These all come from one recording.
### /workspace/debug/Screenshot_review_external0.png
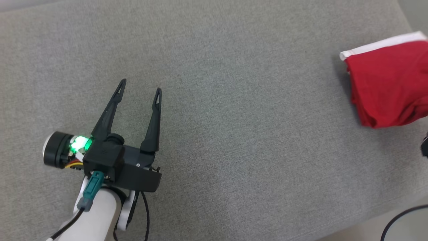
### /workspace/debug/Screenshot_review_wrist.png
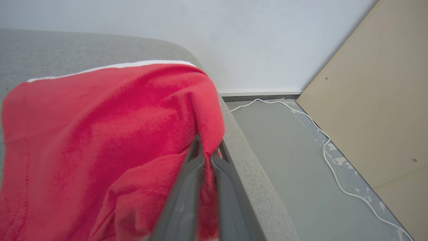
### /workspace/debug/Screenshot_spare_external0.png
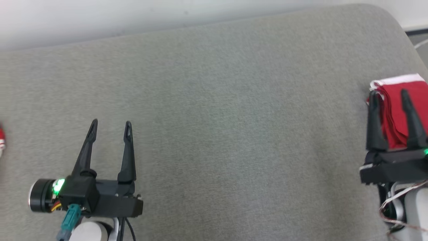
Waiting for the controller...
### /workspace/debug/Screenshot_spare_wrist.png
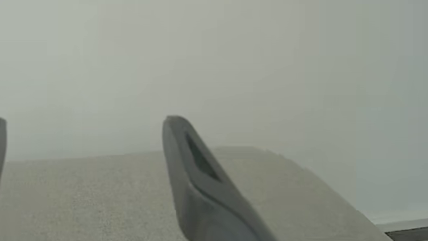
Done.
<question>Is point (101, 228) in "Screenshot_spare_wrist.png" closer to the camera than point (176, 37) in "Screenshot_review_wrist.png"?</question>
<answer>yes</answer>
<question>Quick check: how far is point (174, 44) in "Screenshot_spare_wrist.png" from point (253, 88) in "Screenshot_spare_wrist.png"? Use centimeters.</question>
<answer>14.4 cm</answer>
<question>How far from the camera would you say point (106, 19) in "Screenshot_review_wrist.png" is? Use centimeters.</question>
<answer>40.4 cm</answer>
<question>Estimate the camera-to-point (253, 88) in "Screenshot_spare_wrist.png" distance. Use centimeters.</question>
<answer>62.7 cm</answer>
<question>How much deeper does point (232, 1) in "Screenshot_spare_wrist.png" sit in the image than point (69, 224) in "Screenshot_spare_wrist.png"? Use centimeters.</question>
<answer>23.8 cm</answer>
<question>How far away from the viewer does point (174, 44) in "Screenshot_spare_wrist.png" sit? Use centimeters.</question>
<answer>55.1 cm</answer>
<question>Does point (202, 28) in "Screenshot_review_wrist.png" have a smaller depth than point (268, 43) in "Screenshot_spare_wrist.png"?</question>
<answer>yes</answer>
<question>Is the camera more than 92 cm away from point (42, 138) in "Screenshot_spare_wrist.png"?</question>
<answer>no</answer>
